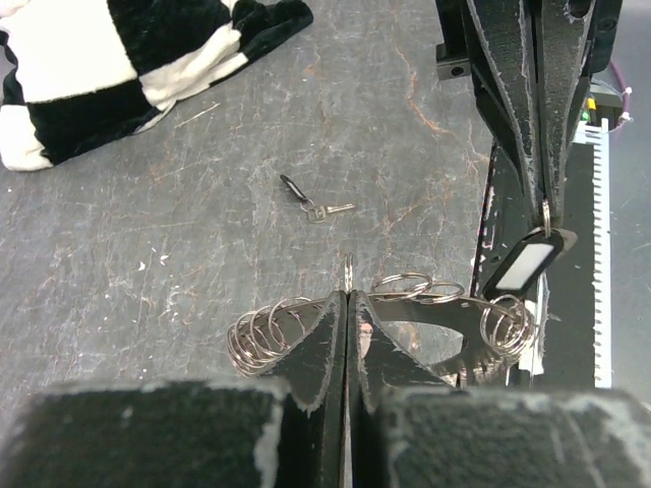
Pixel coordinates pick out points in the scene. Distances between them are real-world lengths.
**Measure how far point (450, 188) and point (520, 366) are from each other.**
20.9 cm

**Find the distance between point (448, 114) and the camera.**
55.5 cm

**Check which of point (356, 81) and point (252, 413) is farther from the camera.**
point (356, 81)

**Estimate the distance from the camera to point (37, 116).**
54.6 cm

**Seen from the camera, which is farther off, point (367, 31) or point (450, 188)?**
point (367, 31)

